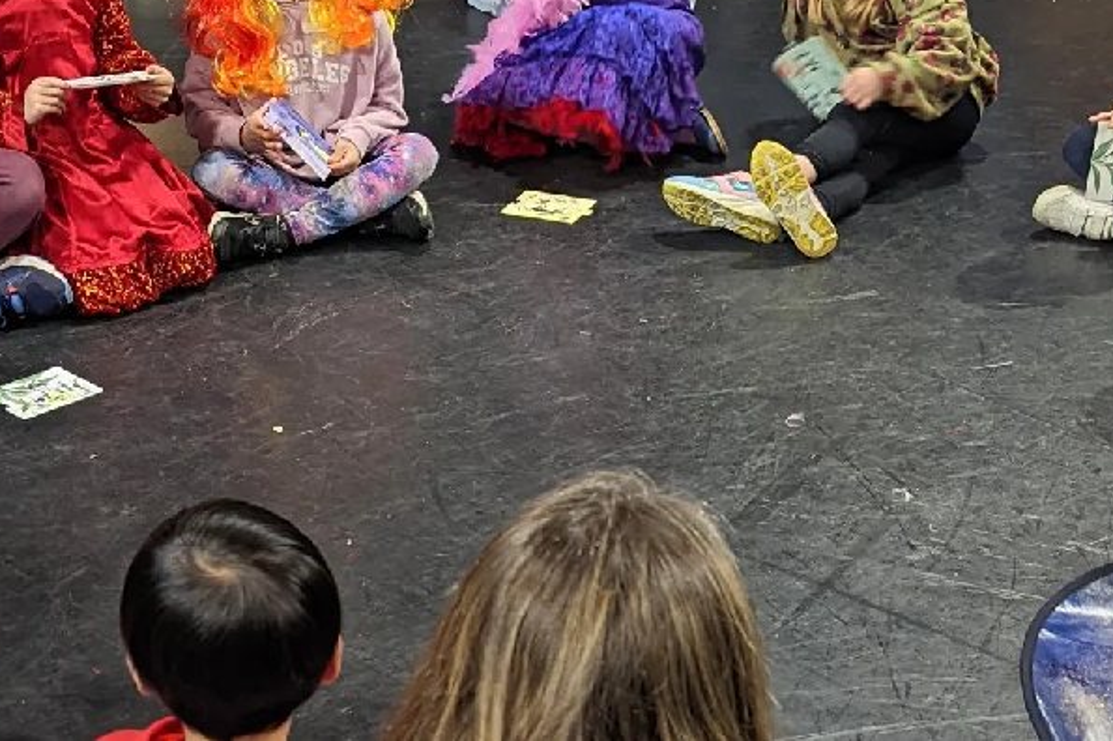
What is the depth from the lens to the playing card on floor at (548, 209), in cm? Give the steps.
Edges: (508, 202), (592, 214)
Real size across the view ≈ 17.5 cm
Size in pixels = √((592 − 508)² + (214 − 202)²) = 85 px
Focal length ≈ 1900 px
Depth = focal length × real size / size in pixels = 1900 × 17.5 / 85 = 391.2 cm
